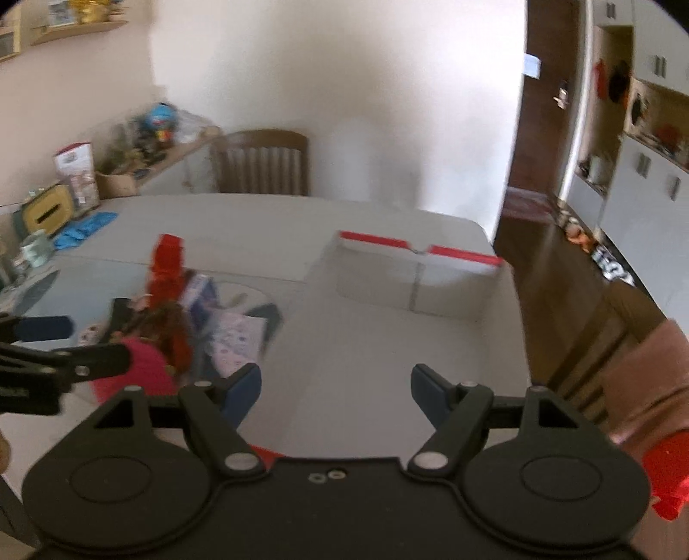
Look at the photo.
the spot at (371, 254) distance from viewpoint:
0.4 meters
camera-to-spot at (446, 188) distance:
1.3 meters
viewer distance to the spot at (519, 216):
2.2 meters
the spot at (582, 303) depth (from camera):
1.5 meters
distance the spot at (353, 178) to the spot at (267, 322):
1.1 meters
